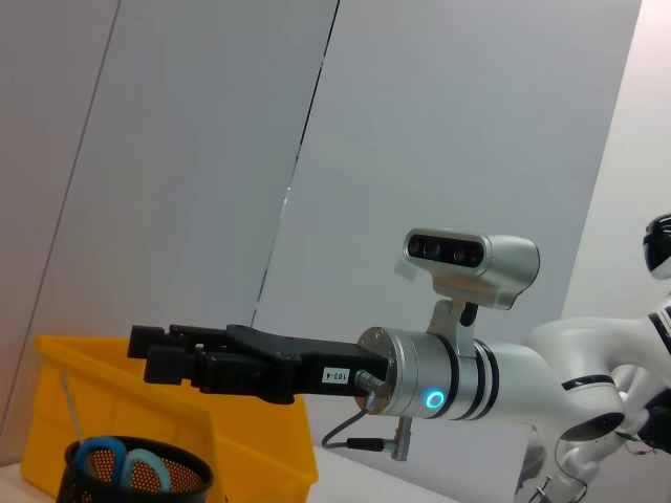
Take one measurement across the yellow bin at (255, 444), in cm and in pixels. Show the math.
Real size: about 22.8 cm
Opposite edges: (33, 415), (308, 426)
Size in pixels = sqrt((308 - 33)^2 + (426 - 415)^2) = 275 px
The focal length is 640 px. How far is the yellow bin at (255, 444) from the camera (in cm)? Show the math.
Distance = focal length * real size / size in pixels = 640 * 22.8 / 275 = 53.1 cm
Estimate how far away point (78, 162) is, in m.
0.56
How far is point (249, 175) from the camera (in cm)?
82.6
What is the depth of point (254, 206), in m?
0.86
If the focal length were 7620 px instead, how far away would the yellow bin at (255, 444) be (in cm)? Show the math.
Distance = focal length * real size / size in pixels = 7620 * 22.8 / 275 = 631.8 cm
